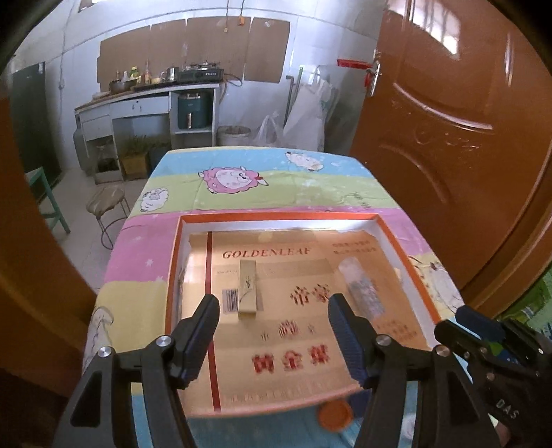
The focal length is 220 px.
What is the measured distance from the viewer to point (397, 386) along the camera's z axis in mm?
46

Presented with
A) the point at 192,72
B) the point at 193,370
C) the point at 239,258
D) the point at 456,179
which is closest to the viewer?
the point at 193,370

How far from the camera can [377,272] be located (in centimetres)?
27.0

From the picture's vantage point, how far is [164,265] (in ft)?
0.777

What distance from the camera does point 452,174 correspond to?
1.563ft

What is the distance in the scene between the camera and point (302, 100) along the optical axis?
1.339m

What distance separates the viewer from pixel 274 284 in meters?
0.235

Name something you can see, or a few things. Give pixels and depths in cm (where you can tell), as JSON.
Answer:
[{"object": "orange cap", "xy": [335, 415], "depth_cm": 12.7}, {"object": "orange-rimmed tray", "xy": [173, 277], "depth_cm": 20.3}, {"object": "wooden door", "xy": [470, 136]}, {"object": "clear floral tube", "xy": [361, 289]}, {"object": "gold box", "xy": [248, 289], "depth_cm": 20.3}]

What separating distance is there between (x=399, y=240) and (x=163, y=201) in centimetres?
41.8

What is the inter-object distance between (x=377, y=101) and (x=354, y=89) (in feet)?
2.249

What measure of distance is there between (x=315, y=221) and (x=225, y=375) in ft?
0.765

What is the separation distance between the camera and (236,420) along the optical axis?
4.89 inches

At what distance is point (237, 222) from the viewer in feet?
0.938

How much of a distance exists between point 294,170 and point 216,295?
340 millimetres

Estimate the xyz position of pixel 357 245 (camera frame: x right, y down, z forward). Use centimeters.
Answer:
(12.1, 3.1, 30.5)

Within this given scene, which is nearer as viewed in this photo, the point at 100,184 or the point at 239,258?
the point at 239,258

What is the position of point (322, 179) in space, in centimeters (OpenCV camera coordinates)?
(10.1, -9.7, 45.7)
